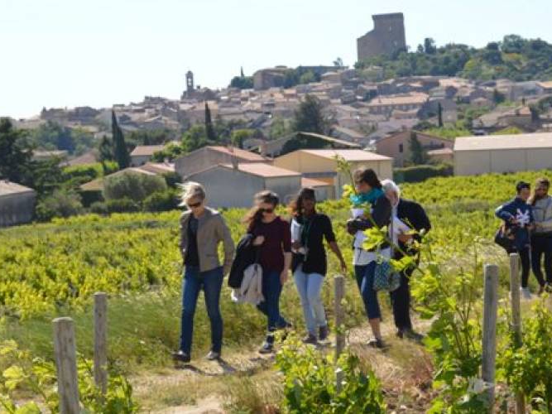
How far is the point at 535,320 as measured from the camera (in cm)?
755

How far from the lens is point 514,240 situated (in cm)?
1295

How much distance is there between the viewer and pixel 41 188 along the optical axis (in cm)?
7436

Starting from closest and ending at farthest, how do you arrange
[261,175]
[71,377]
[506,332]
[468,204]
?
[71,377]
[506,332]
[468,204]
[261,175]

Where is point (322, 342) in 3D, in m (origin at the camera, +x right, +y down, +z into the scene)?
(0.45, 1.30, 10.65)

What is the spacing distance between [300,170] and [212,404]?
64223 mm

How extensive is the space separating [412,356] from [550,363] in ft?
6.07

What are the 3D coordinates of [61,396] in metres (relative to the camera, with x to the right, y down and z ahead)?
(-1.04, 0.92, 5.44)

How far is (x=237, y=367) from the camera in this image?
32.2 feet

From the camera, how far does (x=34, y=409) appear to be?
17.6 feet

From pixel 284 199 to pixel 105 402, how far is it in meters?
54.2

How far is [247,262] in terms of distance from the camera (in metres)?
10.4

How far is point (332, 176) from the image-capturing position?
69.9 metres

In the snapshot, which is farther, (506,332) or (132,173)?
(132,173)

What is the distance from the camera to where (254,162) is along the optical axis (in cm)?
7549

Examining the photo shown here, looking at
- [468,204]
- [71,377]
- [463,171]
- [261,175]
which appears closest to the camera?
[71,377]

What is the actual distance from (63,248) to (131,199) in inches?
1430

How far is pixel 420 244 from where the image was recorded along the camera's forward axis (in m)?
6.15

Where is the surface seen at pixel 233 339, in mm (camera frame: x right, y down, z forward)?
(-425, 1341, 11189)

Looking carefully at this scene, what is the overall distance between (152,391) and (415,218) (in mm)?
2969

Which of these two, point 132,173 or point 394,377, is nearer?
point 394,377

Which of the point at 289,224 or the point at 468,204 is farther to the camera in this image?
the point at 468,204

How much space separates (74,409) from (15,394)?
375 centimetres
